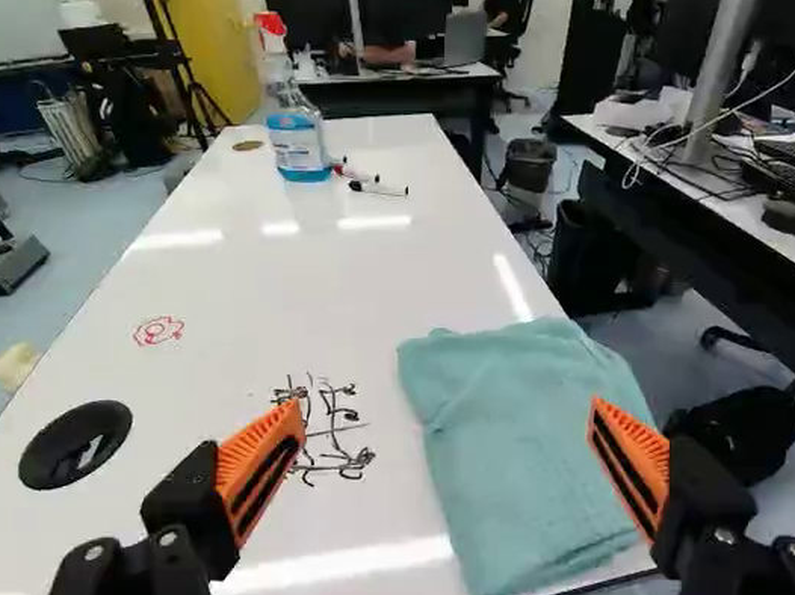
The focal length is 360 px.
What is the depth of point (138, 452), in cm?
30.6
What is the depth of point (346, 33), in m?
1.70
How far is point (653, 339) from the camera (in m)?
1.50
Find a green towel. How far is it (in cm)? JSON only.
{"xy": [499, 397], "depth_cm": 32.2}
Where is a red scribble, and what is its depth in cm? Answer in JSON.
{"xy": [157, 329], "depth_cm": 42.1}
